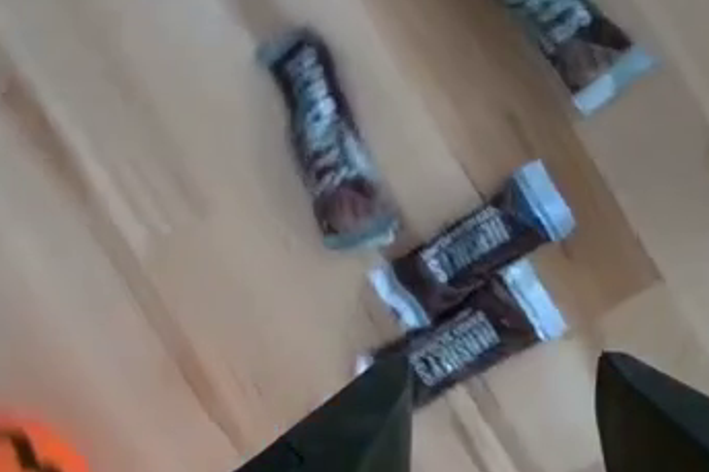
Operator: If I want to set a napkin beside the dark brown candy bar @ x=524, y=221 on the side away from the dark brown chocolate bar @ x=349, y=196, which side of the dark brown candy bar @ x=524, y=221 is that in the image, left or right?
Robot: Right
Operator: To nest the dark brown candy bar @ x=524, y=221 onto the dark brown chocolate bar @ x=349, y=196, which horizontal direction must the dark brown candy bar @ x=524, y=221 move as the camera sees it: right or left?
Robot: Left
